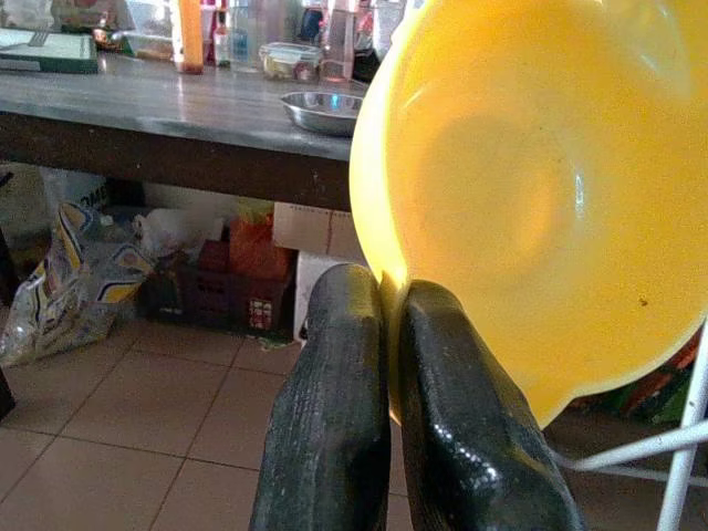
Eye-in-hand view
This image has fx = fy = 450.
distance the yellow bowl at (530, 188) and the spot at pixel (231, 240)
Report lengths in centimeters. Leave out the unit.
=> 106.4
Find the distance between the yellow bowl at (530, 188) and the camera. Report lengths in centimeters. Leave out the unit.
=> 15.8
Estimate the distance from the camera to the spot at pixel (344, 278). Report lengths in centimeters. Leave out the unit.
=> 8.7
Is it more than 85 centimeters from the camera to the spot at pixel (231, 240)?
=> Yes
Q: distance between the spot at pixel (344, 278) and the spot at pixel (562, 56), in centimeters? Leave out the unit.
=> 11.9
In terms of distance from the camera, does the spot at pixel (218, 382) exceed the spot at pixel (329, 149)?
=> Yes
